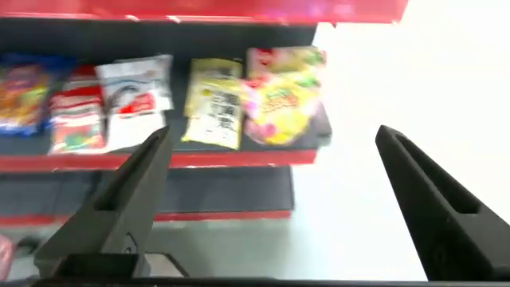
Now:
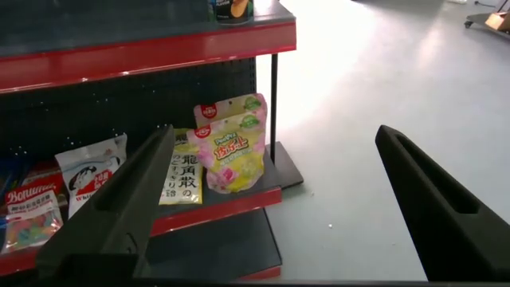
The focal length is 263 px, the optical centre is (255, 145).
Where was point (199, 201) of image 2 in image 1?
[236, 147]
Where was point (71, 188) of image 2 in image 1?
[111, 105]
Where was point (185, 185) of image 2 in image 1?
[222, 126]
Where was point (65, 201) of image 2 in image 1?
[106, 115]
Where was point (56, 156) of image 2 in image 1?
[98, 67]
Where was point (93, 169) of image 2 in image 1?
[134, 89]
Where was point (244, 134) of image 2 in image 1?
[296, 92]
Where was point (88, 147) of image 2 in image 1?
[130, 64]
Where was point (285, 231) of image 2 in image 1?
[301, 177]
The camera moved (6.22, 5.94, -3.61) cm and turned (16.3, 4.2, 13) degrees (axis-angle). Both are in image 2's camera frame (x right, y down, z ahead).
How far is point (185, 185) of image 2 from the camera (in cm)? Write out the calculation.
Same point in image 1: (222, 126)
Lens distortion: small
Corrected for the turn = (222, 126) rotated by (-16.3, -4.2, -13) degrees = (206, 212)
Shift in y = 212 - 185 = 27 px
Pixels from centre = 212 - 145 = 67 px
Depth = (focal length · move down - pixels from centre · move ahead) / shift = (263 · 5.94 - 67 · (-3.61)) / 27 = (1562.22 - (-241.87)) / 27 = 1804.09 / 27 = 66.8 cm
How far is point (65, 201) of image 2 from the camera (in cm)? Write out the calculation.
Same point in image 1: (106, 115)
Lens distortion: small
Corrected for the turn = (106, 115) rotated by (-16.3, -4.2, -13) degrees = (80, 230)
Shift in y = 230 - 201 = 29 px
Pixels from centre = 230 - 145 = 85 px
Depth = (focal length · move down - pixels from centre · move ahead) / shift = (263 · 5.94 - 85 · (-3.61)) / 29 = (1562.22 - (-306.85)) / 29 = 1869.07 / 29 = 64.5 cm
